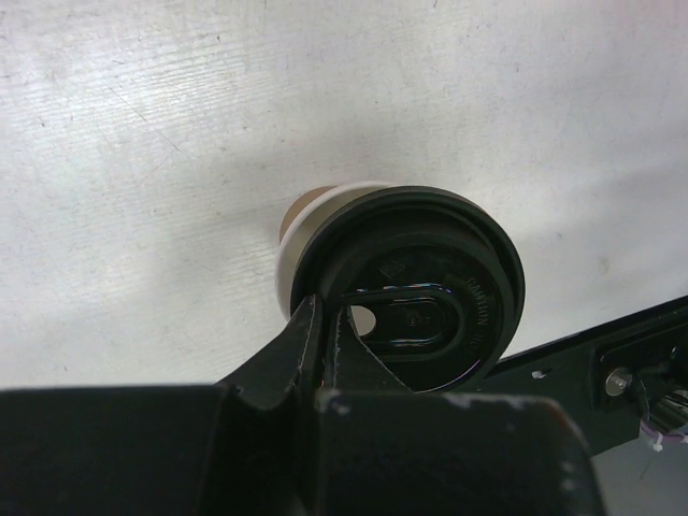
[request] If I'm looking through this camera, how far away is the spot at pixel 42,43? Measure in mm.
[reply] Roughly 217 millimetres from the viewpoint.
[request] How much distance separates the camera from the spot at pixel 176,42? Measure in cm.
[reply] That's 23.1 centimetres.
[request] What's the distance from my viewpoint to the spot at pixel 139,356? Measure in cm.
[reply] Roughly 27.7 centimetres from the viewpoint.
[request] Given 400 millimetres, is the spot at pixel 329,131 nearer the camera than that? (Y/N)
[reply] Y
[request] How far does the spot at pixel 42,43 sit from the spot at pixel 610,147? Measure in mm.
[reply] Roughly 377 millimetres in a straight line.
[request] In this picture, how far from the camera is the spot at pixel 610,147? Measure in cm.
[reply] It's 32.1 centimetres away.
